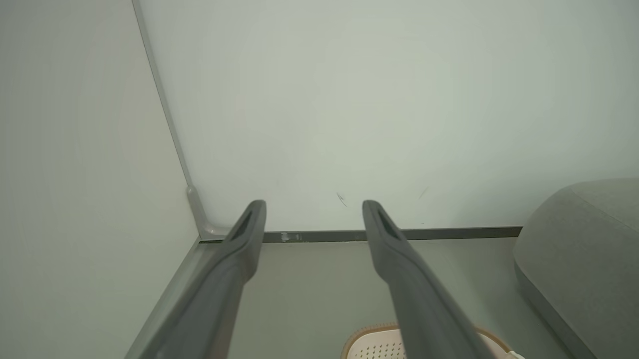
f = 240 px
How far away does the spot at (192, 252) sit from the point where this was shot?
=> around 30.4 inches
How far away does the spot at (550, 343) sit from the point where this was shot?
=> around 21.5 inches
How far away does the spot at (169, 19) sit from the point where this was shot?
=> around 23.5 inches
